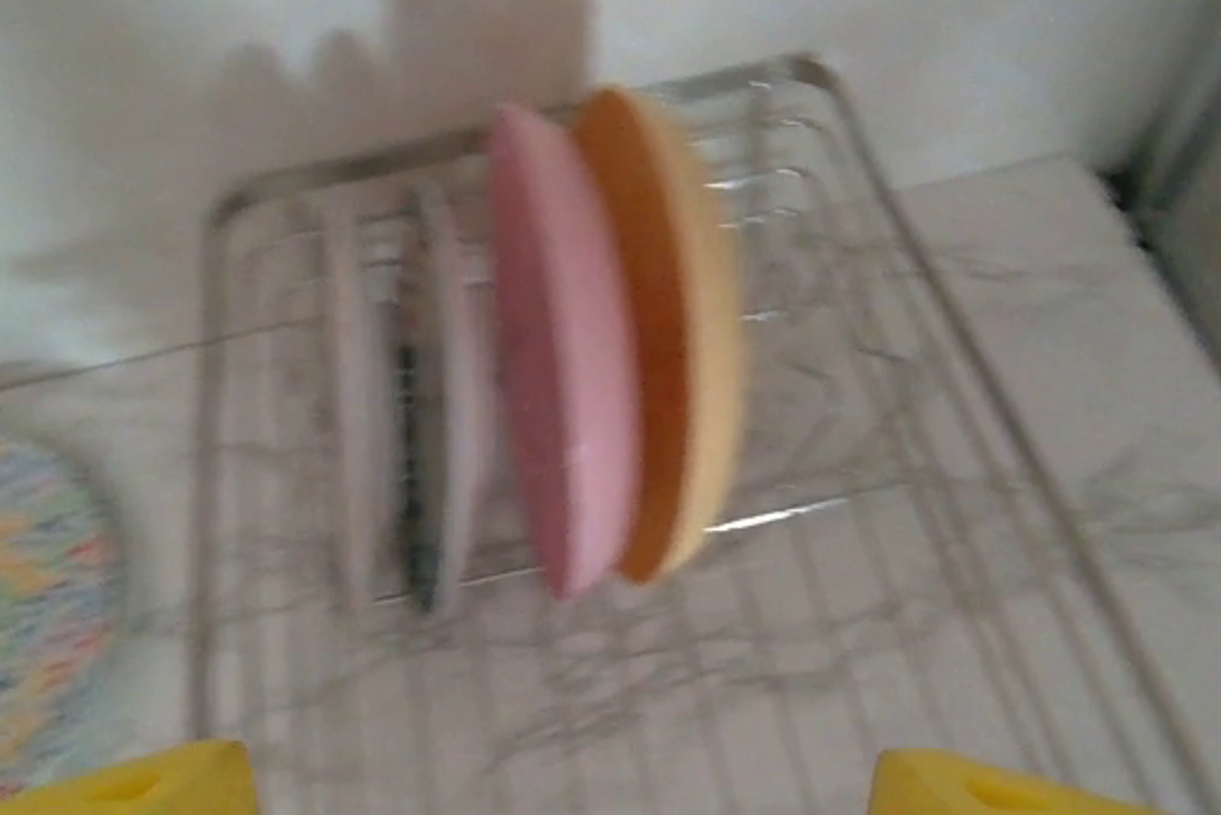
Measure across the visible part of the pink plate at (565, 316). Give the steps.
Actual size ≈ 16.1 cm
Opposite edges: (546, 121), (588, 587)
Size in the image = √((588 − 546)² + (587 − 121)²) = 468 px
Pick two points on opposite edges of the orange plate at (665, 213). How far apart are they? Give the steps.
Actual size ≈ 15.4 cm
Opposite edges: (645, 102), (692, 553)
Size in the image = √((692 − 645)² + (553 − 102)²) = 453 px
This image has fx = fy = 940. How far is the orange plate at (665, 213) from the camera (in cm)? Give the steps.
Distance from the camera = focal length × actual size / size in the image = 940 × 15.4 / 453 = 32.0 cm
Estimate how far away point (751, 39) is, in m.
0.43
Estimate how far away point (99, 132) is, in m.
0.41
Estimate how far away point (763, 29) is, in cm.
42.7
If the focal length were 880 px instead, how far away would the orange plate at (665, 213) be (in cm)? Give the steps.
Distance from the camera = focal length × actual size / size in the image = 880 × 15.4 / 453 = 29.9 cm
